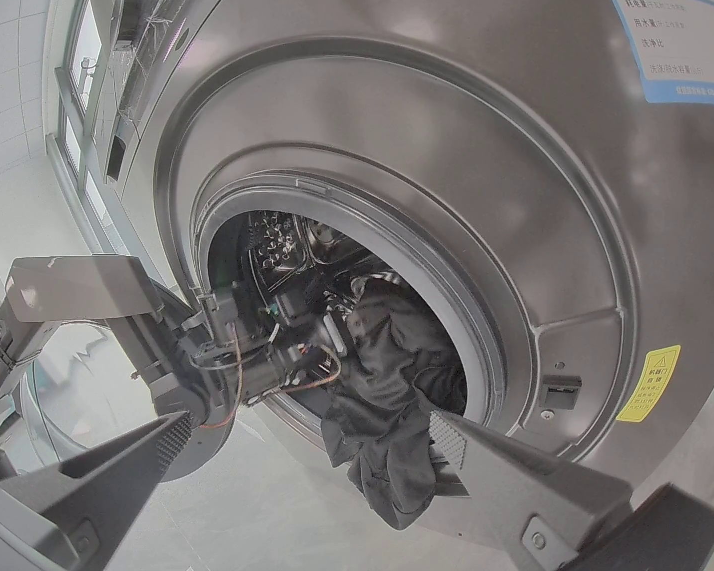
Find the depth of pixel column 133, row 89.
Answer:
128 mm
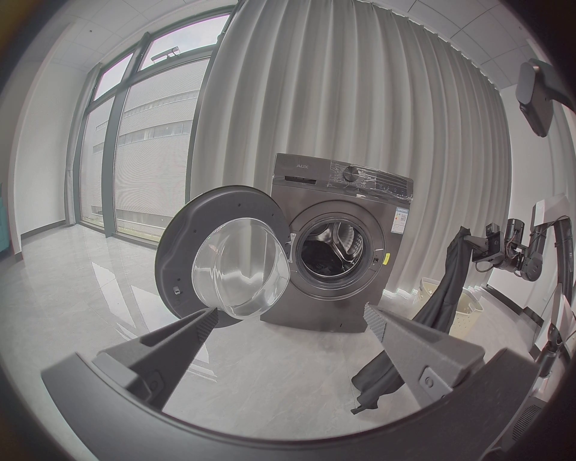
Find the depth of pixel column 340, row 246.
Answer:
910 mm
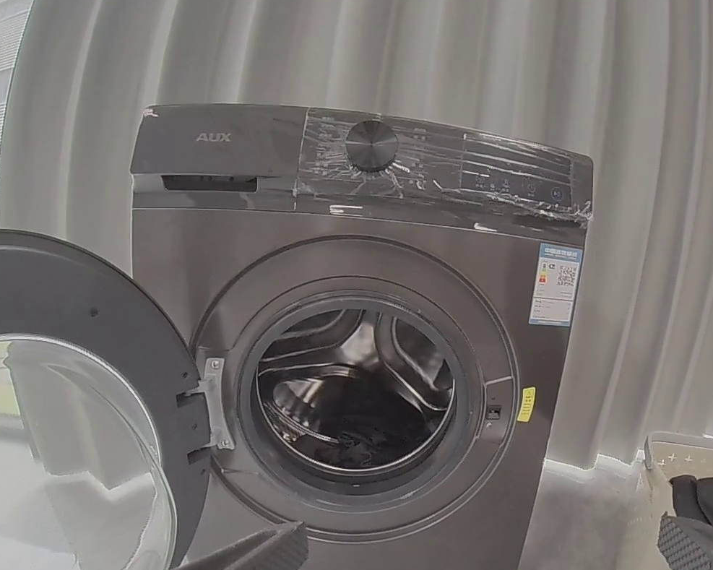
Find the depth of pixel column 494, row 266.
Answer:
446 mm
